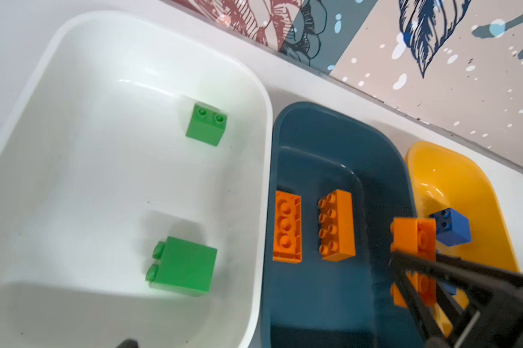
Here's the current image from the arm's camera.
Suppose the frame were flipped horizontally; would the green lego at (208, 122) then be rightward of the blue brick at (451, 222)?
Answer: yes
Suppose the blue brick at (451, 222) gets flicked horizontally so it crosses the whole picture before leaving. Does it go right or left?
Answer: left
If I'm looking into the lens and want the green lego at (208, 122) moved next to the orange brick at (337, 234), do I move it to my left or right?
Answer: left
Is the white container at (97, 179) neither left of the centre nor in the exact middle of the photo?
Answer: no
